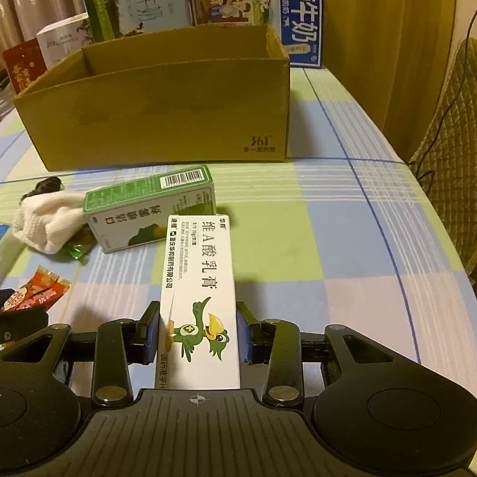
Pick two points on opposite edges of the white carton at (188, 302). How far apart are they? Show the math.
Actual size ≈ 3.4 cm
Endpoints: (161, 302), (234, 302)
Size in the image = 234 − 161 = 73 px
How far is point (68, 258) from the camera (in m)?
0.280
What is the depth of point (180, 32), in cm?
39.1
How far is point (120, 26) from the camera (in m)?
0.477
